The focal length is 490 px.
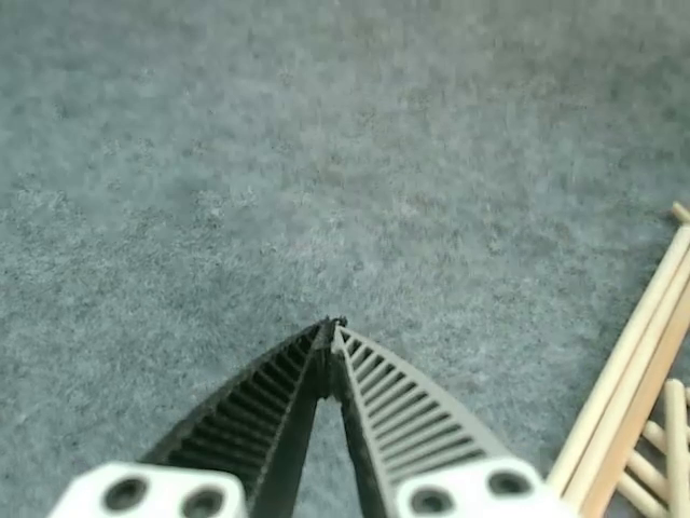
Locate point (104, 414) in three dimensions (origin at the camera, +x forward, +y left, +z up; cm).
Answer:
(18.1, 9.0, -5.8)

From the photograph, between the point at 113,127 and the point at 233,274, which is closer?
the point at 233,274

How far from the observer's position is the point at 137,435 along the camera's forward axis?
0.176m

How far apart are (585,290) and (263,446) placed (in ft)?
0.471

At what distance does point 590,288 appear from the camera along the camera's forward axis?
0.184m

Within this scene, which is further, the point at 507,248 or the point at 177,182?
the point at 177,182

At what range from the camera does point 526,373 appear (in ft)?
0.562

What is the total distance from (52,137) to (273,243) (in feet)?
0.482

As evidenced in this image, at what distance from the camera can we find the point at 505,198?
209 mm

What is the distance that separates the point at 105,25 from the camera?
12.16 inches

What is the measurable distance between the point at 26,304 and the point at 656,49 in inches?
12.57

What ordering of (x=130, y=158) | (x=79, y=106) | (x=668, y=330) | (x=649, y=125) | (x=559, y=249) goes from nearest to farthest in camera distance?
(x=668, y=330) < (x=559, y=249) < (x=649, y=125) < (x=130, y=158) < (x=79, y=106)

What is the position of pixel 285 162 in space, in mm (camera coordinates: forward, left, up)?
(233, 29, 46)

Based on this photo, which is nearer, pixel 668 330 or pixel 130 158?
pixel 668 330

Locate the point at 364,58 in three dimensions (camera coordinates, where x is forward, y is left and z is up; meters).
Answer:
(0.264, -0.010, 0.108)

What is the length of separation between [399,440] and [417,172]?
15.2cm

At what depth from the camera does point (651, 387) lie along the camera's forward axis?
0.517 ft

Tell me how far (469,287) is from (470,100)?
0.102 metres

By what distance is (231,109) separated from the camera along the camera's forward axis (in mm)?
256

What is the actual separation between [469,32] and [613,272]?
0.154 meters

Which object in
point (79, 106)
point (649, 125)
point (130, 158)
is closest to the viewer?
point (649, 125)

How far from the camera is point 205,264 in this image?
0.209 metres

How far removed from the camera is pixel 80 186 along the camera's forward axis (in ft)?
0.790
